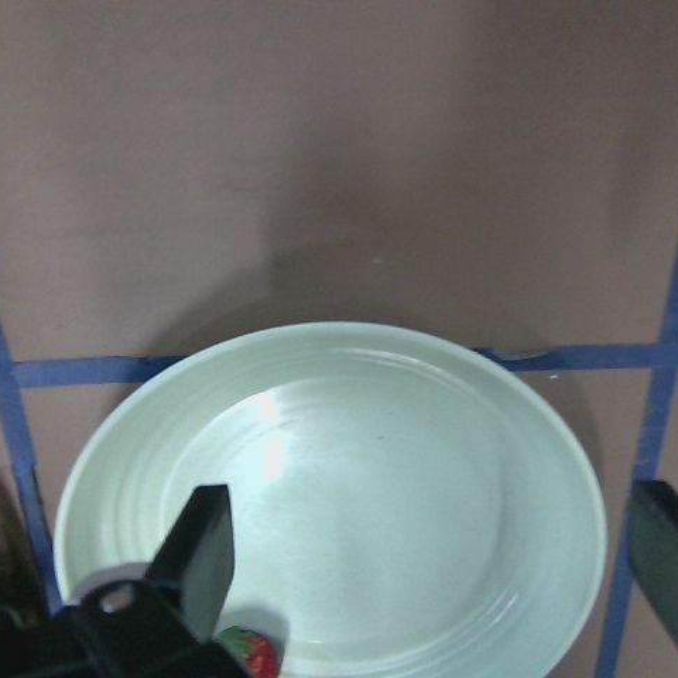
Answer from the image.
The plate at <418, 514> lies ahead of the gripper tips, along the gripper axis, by 0.09 meters.
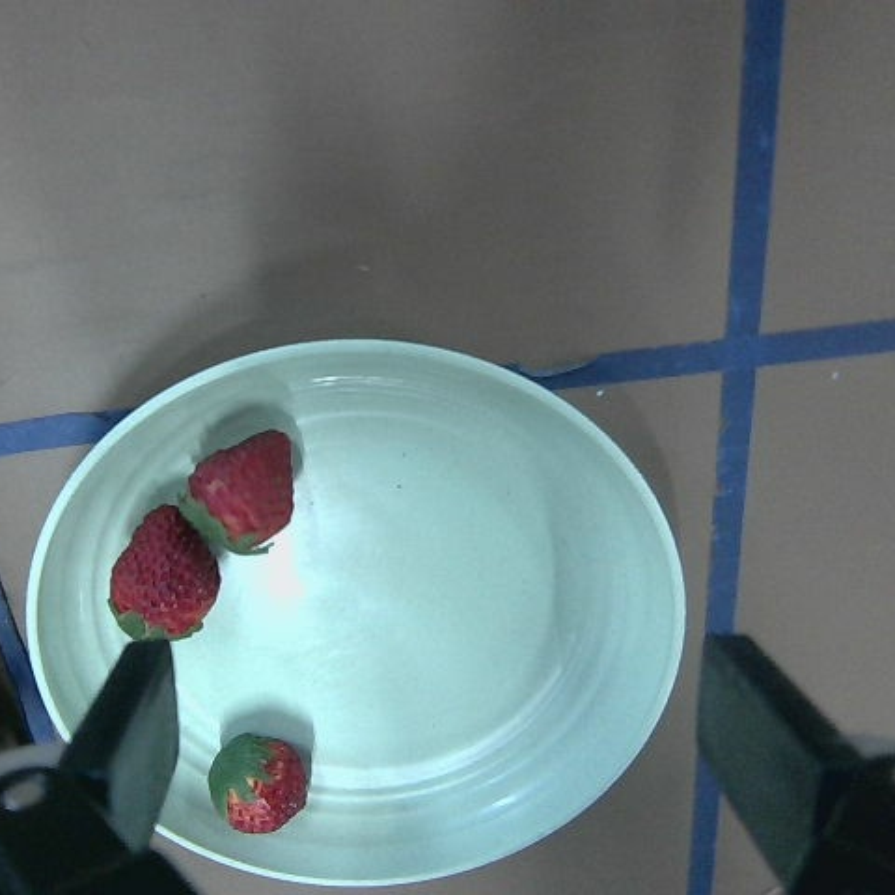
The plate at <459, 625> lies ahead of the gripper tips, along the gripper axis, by 0.12 meters.
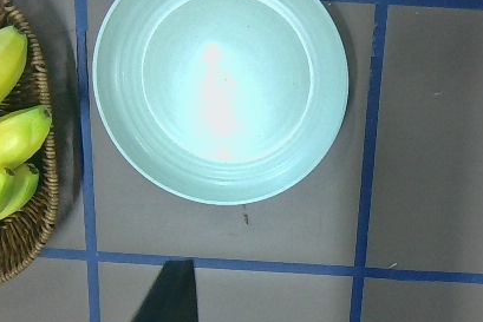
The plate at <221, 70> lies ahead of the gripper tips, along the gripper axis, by 0.29 meters.
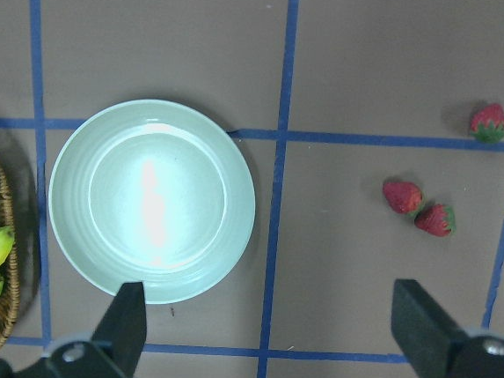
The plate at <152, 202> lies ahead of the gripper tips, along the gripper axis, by 0.25 meters.
